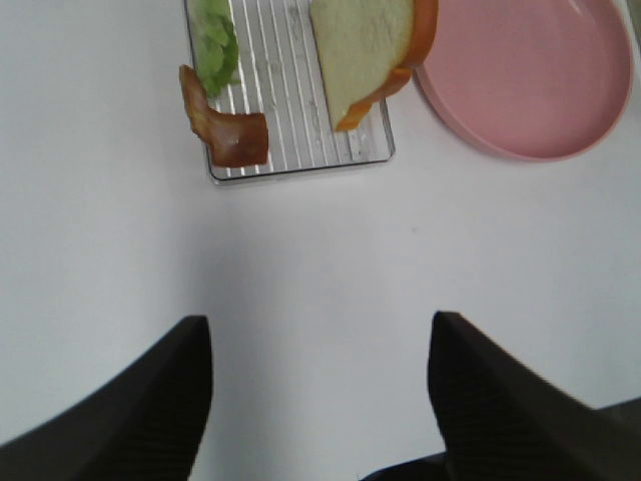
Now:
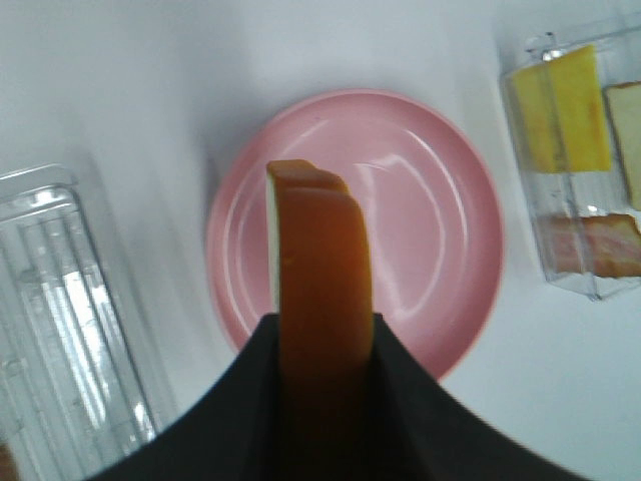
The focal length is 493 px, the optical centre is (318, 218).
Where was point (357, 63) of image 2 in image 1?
out of view
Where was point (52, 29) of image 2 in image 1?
out of view
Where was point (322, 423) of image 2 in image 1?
out of view
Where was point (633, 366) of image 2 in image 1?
out of view
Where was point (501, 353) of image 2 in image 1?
[621, 174]
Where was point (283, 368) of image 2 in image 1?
on the gripper
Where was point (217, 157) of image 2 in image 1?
out of view
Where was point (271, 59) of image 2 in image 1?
out of view
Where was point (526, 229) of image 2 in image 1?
out of view
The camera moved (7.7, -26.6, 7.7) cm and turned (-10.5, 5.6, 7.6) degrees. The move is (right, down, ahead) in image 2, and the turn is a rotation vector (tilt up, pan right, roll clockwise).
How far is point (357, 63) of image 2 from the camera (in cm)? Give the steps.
Same point in image 1: out of view, so can't triangulate
Estimated depth ≈ 35.0 cm
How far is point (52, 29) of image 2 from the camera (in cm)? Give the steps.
Same point in image 1: out of view, so can't triangulate
Estimated depth ≈ 28.8 cm
